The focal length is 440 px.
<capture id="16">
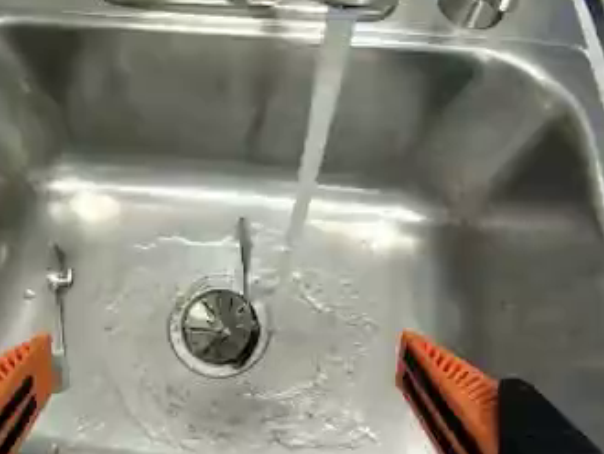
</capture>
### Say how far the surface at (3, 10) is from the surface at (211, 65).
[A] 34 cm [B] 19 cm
B

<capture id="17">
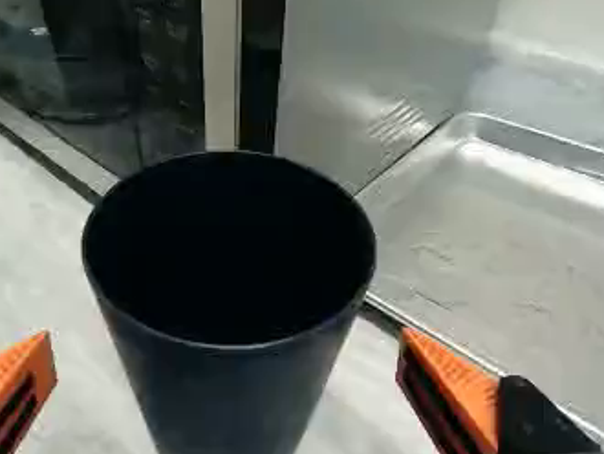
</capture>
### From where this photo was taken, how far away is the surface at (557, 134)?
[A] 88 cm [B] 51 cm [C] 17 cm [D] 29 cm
B

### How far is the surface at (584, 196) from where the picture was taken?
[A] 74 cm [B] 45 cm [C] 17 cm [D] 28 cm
B

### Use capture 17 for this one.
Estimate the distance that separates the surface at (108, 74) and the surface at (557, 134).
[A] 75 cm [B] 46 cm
B

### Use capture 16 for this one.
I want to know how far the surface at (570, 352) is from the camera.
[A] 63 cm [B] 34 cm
B

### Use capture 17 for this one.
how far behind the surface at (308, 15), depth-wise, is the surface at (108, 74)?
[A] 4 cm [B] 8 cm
A

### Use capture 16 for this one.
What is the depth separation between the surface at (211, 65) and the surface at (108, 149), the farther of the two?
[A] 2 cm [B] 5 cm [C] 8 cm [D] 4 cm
C

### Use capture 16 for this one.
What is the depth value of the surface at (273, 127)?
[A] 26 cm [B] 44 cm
B

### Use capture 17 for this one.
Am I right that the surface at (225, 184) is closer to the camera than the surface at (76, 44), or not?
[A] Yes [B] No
A

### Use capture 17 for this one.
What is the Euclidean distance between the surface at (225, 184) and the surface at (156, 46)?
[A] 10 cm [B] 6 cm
A

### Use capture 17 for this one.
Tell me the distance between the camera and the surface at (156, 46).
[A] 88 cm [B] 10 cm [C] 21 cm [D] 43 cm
C

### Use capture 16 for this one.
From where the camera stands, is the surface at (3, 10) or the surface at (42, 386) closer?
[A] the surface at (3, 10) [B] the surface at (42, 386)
B

